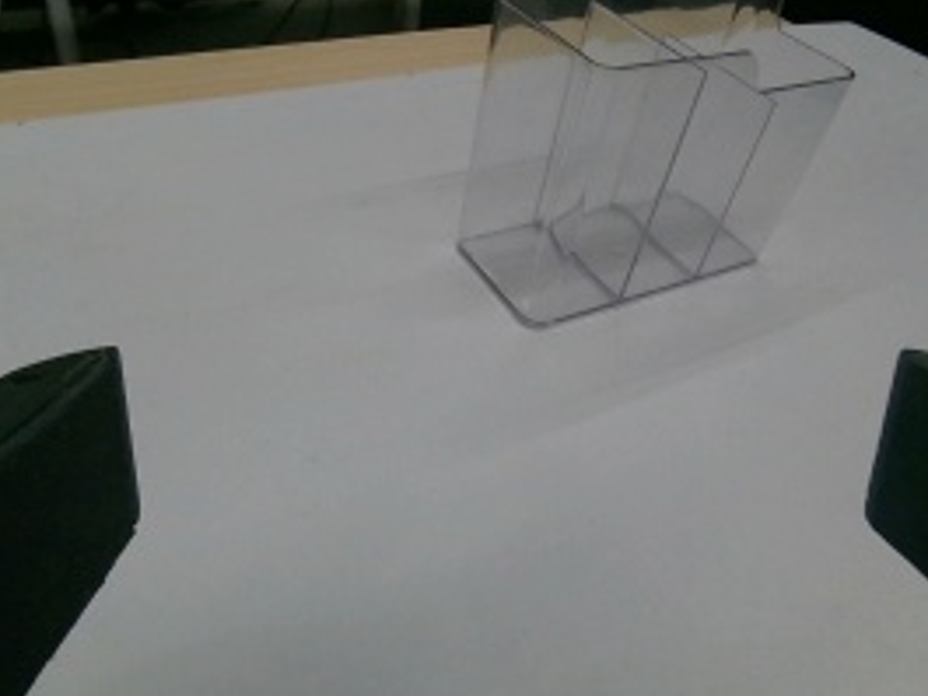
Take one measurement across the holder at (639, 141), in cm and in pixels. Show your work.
Actual span: about 13.4 cm
Edge pixels: (472, 161), (821, 139)
Apparent span = sqrt((821 - 472)^2 + (161 - 139)^2) = 350 px
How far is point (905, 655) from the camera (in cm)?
20.8
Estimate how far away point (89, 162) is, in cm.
32.6
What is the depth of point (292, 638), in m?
0.19
